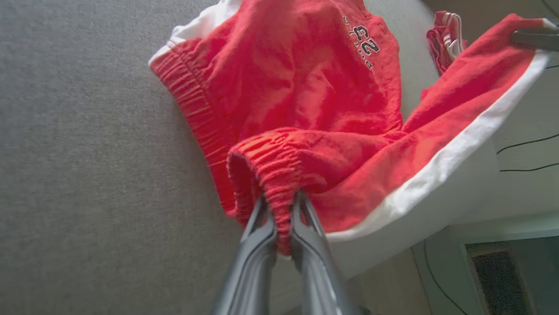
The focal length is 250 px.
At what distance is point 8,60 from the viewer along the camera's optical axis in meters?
0.11

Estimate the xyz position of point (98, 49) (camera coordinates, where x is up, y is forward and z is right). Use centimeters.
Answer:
(6.0, 13.4, -10.1)

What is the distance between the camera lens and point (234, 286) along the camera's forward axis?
63mm

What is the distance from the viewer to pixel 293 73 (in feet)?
0.62

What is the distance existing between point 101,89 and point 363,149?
0.483 ft

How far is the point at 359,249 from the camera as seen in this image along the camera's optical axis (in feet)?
0.79

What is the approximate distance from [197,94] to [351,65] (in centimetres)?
16.2

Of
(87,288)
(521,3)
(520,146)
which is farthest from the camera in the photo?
(520,146)

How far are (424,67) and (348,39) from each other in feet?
0.86

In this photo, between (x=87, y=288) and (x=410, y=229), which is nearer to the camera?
(x=87, y=288)

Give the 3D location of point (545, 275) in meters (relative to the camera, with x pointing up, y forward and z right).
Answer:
(-0.331, 0.643, 0.743)

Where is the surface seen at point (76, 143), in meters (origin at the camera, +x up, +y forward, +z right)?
(0.007, 0.121, -0.101)

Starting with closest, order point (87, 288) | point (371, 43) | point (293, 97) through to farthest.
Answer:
1. point (87, 288)
2. point (293, 97)
3. point (371, 43)

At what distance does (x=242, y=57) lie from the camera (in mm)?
153

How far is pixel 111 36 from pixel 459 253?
1.04 metres

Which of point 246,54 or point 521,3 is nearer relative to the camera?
point 246,54

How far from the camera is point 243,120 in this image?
0.15m

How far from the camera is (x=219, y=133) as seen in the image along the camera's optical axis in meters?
0.14

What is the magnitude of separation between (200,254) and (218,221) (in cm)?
2.2

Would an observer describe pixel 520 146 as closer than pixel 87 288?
No

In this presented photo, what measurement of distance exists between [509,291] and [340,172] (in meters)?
0.99

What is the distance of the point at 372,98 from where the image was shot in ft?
0.80

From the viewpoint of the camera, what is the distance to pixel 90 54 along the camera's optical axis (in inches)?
5.18
